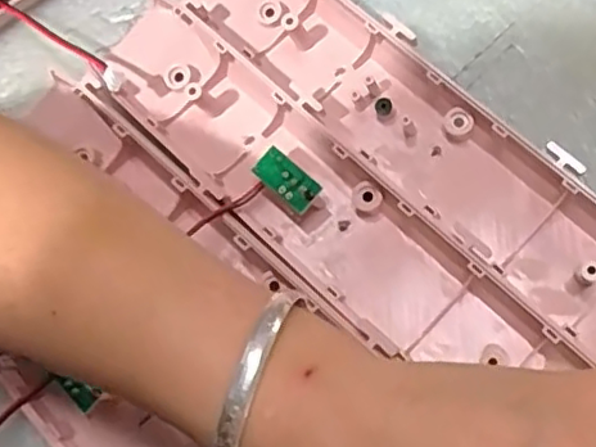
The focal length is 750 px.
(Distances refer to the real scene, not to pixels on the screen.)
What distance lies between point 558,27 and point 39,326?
0.875 feet

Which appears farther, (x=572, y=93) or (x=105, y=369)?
(x=572, y=93)

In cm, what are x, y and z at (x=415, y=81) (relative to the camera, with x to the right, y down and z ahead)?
(5.3, -6.5, 33.3)

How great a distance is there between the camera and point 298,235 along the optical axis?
321mm

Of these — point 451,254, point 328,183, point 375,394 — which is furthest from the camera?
point 328,183

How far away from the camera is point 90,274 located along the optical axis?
0.205m

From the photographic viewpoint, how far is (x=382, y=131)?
0.329m

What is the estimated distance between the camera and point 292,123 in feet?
1.082

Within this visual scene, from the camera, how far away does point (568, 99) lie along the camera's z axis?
0.333 m

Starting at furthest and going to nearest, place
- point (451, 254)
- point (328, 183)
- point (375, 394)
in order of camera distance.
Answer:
point (328, 183)
point (451, 254)
point (375, 394)

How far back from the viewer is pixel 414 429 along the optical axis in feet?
0.565

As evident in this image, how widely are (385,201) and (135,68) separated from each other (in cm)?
13.4

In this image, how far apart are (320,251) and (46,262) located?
136 mm

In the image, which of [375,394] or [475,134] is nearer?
[375,394]

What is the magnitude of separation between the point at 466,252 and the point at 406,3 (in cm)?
13.8

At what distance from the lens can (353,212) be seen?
320 millimetres

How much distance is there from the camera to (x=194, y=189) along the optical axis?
308 millimetres

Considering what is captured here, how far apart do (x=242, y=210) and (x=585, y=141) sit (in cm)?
15.5

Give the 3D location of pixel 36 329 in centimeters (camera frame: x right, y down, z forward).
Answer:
(-7.0, 2.8, 21.2)

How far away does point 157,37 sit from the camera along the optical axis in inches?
13.83

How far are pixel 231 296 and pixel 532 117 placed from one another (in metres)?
0.185

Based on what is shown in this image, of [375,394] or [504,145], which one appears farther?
[504,145]

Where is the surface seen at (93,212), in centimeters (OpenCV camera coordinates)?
(-5.5, -0.3, 20.9)
